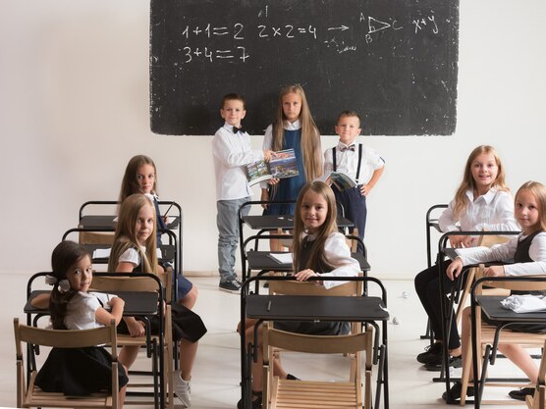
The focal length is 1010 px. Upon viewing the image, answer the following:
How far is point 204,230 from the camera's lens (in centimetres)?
780

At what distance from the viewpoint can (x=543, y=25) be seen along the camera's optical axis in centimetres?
750

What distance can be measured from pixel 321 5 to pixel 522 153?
188cm

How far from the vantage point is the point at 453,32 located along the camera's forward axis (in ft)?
24.5

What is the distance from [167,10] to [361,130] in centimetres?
170

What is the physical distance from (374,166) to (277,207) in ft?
2.54

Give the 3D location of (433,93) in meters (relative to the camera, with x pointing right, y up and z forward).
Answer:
(1.19, 0.82, 7.50)

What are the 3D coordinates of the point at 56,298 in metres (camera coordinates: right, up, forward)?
(-0.86, -0.37, 4.02)

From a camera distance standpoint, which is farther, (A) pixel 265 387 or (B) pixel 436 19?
(B) pixel 436 19

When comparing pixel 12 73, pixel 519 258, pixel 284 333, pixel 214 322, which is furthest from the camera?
pixel 12 73

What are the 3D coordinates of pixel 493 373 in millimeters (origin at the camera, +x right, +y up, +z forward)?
(1199, -919, 5492)

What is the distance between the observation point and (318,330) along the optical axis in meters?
4.61

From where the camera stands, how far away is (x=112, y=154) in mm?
7689

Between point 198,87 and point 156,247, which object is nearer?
point 156,247

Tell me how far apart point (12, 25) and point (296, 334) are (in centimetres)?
479

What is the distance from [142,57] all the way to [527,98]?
9.52 ft

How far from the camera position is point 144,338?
14.9 ft

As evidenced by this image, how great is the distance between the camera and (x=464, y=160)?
25.0 feet

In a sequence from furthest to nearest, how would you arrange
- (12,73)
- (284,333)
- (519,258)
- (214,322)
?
(12,73)
(214,322)
(519,258)
(284,333)

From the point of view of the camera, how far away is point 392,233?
25.5 feet

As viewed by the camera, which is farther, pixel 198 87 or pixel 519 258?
pixel 198 87

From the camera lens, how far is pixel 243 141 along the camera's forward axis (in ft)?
24.0

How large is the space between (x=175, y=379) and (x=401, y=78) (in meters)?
3.44
